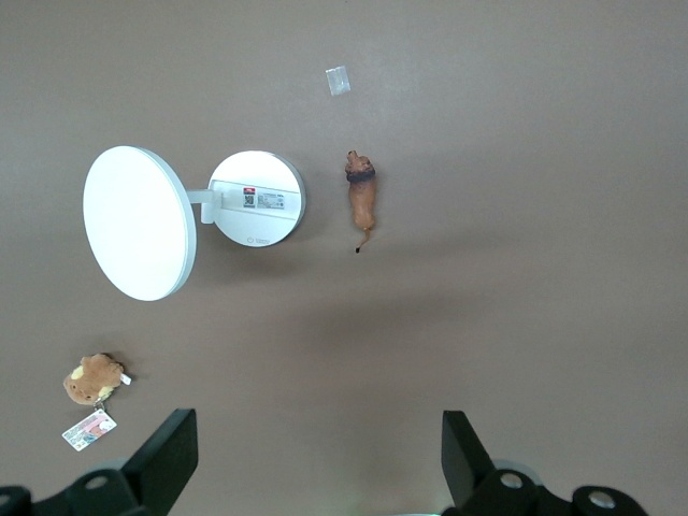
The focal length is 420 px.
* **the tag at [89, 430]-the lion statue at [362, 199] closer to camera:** the lion statue
